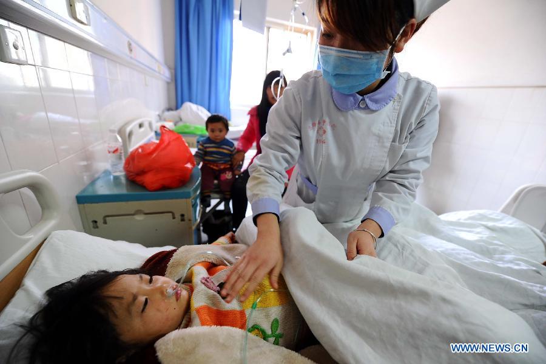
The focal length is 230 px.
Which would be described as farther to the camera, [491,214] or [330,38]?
[491,214]

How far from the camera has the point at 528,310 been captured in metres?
0.70

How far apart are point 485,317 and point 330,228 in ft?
1.72

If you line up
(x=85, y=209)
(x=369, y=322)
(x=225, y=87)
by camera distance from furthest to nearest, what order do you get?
(x=225, y=87)
(x=85, y=209)
(x=369, y=322)

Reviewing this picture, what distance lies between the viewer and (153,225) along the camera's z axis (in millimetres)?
1268

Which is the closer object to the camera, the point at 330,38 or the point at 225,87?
the point at 330,38

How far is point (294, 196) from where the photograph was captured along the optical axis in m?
1.08

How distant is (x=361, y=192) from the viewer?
94cm

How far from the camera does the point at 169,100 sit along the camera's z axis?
396 cm

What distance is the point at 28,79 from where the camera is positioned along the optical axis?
81cm

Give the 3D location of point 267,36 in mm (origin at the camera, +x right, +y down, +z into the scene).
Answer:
(-92, -2601, 4148)

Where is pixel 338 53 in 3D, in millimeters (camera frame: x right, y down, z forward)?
(198, -387, 698)

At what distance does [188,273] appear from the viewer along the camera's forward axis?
0.85 m

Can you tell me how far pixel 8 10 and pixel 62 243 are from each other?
2.48ft

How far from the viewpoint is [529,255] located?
1.04m

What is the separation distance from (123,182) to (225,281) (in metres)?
0.99

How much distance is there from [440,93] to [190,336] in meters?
2.78

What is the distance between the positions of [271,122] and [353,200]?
1.50 feet

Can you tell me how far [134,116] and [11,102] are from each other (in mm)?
1372

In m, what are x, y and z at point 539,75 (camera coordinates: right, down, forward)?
(1.85, -0.74, 1.62)

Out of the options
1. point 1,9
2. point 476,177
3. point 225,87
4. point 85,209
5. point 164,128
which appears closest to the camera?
point 1,9

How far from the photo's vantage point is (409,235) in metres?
1.05

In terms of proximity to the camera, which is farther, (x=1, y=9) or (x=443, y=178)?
(x=443, y=178)
